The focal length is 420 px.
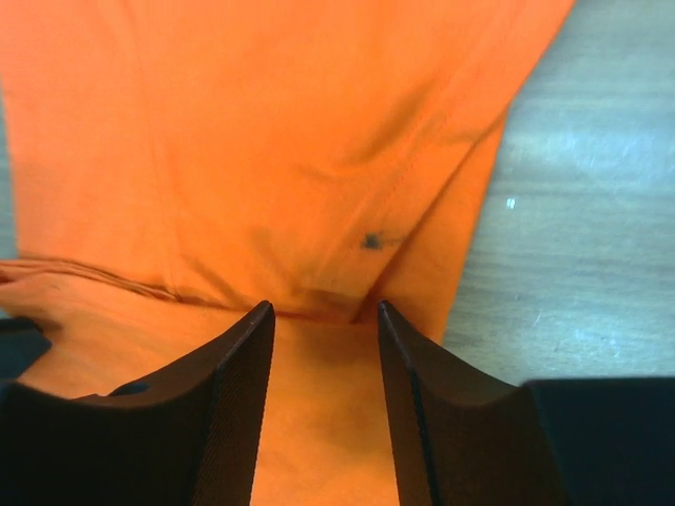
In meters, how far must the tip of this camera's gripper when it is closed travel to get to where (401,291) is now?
0.03

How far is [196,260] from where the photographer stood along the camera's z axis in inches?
6.95

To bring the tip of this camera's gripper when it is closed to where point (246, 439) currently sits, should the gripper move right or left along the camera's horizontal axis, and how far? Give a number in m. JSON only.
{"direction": "left", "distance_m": 0.018}

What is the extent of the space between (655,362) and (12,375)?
264mm

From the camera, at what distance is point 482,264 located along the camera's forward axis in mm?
151

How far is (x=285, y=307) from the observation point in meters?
0.17

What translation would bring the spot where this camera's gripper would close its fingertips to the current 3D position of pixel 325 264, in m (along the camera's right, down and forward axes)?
(0.000, -0.016, 0.007)

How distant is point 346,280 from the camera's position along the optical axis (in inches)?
6.06

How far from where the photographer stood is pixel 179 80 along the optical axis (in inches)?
6.62

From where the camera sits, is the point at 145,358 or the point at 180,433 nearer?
the point at 180,433

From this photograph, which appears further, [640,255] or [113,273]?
[113,273]

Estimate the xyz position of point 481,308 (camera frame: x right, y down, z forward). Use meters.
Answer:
(0.053, 0.020, 0.154)

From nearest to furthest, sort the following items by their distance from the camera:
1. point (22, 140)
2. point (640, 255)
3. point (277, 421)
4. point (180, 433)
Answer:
point (180, 433) → point (640, 255) → point (277, 421) → point (22, 140)

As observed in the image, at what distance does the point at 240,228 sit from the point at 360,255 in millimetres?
52

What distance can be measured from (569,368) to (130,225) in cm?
19.0

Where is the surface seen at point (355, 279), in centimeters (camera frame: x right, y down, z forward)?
(0.6, 0.9, 15.3)

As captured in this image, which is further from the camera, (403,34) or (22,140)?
(22,140)

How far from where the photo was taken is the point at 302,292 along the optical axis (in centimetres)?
16.2

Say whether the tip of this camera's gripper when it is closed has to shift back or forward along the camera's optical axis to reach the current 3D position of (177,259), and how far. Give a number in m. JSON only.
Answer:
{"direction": "forward", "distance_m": 0.030}

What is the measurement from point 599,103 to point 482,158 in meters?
0.04

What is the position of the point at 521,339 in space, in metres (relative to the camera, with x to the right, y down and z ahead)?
(0.067, 0.031, 0.152)

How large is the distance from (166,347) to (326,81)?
132 millimetres

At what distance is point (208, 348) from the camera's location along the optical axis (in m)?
0.10

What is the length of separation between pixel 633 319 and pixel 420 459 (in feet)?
0.36

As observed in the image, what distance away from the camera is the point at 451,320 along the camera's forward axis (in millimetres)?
158

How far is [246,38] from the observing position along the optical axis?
157mm

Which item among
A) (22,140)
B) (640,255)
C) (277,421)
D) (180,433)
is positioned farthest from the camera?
(22,140)
